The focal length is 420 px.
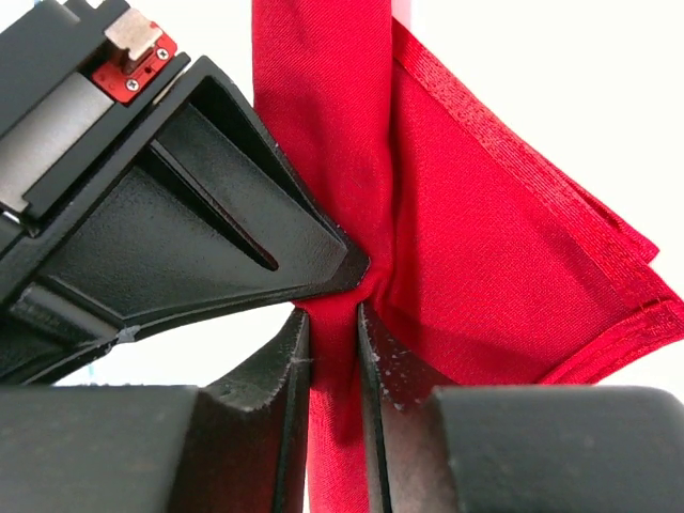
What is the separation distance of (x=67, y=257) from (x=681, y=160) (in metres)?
0.140

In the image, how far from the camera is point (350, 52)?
0.121 metres

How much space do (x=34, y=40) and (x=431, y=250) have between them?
108 mm

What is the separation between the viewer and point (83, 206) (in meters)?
0.083

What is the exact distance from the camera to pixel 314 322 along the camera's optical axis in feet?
0.429

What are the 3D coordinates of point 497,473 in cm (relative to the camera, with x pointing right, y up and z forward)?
(1.2, -1.6, 3.1)

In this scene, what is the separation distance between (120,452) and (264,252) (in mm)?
89

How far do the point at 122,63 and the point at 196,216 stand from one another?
0.123 feet

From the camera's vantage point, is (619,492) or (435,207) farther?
(435,207)

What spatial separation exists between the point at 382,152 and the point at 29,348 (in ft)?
0.334

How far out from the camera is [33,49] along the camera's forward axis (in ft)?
0.246

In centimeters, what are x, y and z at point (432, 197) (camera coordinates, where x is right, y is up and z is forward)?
(2.9, 1.9, 13.0)

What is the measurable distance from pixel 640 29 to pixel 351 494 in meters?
0.160

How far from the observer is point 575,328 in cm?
11.5

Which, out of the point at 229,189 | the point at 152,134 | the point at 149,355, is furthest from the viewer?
the point at 149,355

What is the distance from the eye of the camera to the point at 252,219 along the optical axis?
0.382ft

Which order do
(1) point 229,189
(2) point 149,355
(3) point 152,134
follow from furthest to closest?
(2) point 149,355 > (1) point 229,189 > (3) point 152,134

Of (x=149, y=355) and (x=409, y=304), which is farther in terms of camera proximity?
(x=149, y=355)

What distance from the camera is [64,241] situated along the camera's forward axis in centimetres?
8.5

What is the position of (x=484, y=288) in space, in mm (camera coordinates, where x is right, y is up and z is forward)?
(44, -9, 126)

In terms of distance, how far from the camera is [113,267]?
0.095 meters

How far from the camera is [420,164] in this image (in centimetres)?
13.2
